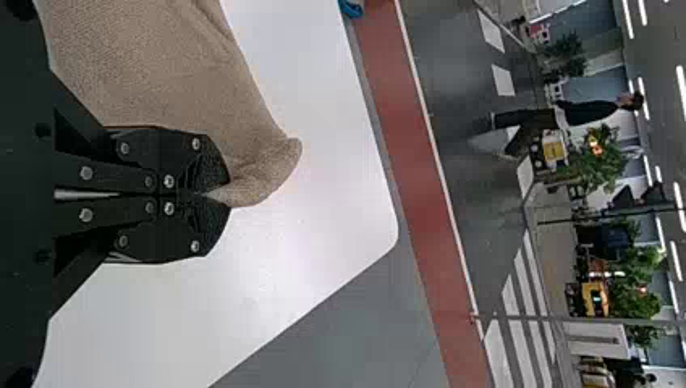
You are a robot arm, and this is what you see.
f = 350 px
The towel @ 162,65 or the spot at 358,204: which one is farther away from the camera?
=> spot at 358,204
distance from the towel @ 162,65 to the spot at 623,353, in m?
=> 7.67
From where the camera is, is the spot at 510,204 the more distant one compared to the spot at 463,236? Write 1 for yes and 0 for no.
=> 1
closest to cam between the spot at 623,353 and the spot at 427,231?
=> spot at 427,231
